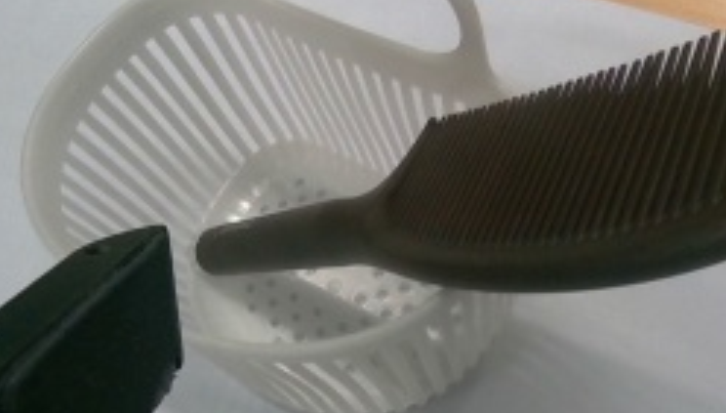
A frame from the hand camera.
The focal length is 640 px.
> Between the brown comb at (610, 165) and point (124, 39), how far is it?
(a) 314 millimeters
(b) 156 millimeters
b
> Between the white slatted basket at (156, 121) and point (414, 300), how far is it?
(a) 109 millimeters
(b) 157 millimeters
a
> Between point (651, 300) and point (297, 279), how far is it?
(a) 128 millimeters
(b) 251 millimeters
a
> Between point (692, 276) and point (71, 121), how far is it?
(a) 205 millimeters
(b) 106 millimeters
(c) 54 millimeters
(d) 28 millimeters
a
